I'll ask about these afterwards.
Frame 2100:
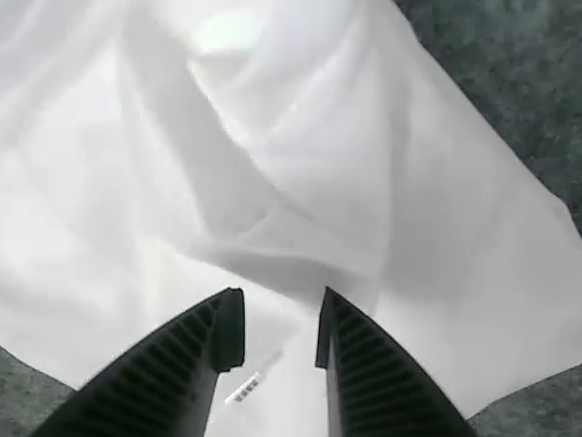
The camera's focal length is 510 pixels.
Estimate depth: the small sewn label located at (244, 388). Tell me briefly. Approximately 18.4 cm.
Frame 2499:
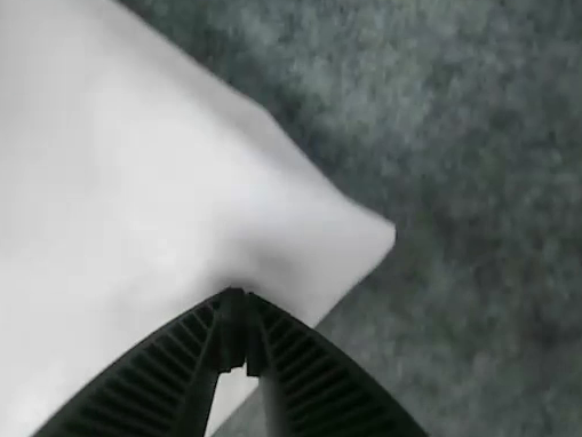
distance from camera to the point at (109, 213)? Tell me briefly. Somewhere near 12.6 cm.
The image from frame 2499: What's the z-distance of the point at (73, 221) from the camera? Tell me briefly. 12.5 cm or so.
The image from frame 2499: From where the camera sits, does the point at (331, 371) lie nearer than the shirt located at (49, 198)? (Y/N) Y.
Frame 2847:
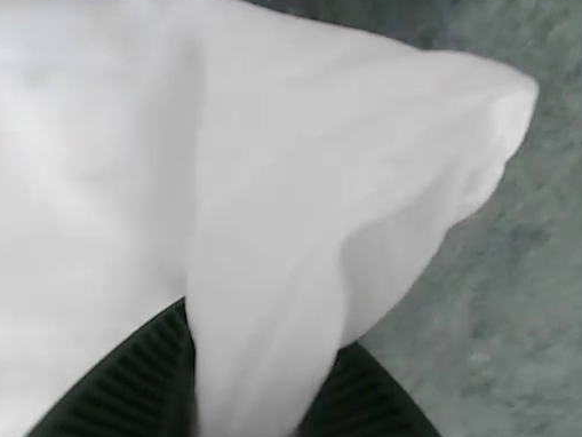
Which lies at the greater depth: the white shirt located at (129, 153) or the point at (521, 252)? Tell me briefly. That's the point at (521, 252).
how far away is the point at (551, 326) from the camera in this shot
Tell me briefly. It's about 16.5 cm away.
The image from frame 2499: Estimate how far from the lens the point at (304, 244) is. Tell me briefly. It's about 13.1 cm away.
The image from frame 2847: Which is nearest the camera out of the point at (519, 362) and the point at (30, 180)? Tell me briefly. The point at (30, 180), it seems.
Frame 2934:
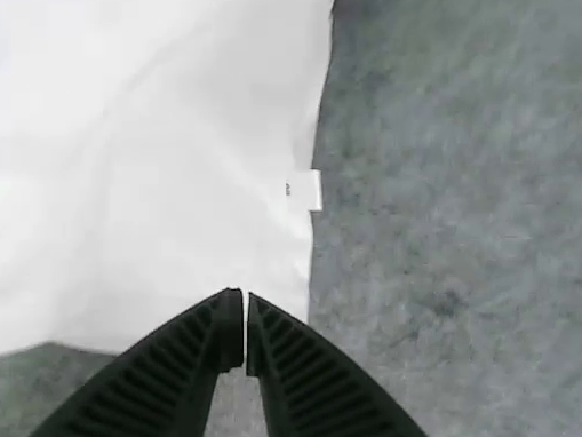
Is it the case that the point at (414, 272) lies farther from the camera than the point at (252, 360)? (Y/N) Y.
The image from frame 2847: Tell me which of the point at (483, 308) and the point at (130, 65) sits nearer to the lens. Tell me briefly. The point at (130, 65) is nearer.
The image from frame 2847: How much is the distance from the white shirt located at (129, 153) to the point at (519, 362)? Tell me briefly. Straight line: 13.5 cm.
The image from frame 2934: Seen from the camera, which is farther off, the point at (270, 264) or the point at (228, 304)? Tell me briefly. Looks like the point at (270, 264).
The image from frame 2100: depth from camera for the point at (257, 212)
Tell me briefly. About 14.4 cm.
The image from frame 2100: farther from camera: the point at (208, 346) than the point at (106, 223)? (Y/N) N.
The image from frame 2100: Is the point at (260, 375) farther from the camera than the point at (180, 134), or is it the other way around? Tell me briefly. The farther one is the point at (260, 375).
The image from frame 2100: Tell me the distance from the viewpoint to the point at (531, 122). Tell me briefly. About 14.2 cm.
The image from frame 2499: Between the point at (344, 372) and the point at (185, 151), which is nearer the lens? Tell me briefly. It looks like the point at (344, 372) is nearer.
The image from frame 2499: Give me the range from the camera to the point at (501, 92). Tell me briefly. That's 12.8 cm.
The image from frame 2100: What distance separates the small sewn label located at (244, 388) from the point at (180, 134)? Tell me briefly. About 9.5 cm apart.
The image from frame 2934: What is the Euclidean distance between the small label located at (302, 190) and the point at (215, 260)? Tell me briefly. They're about 4.7 cm apart.
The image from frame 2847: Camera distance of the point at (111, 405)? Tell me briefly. It's roughly 8.9 cm from the lens.
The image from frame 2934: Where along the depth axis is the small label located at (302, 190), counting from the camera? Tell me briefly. That's 21.8 cm.
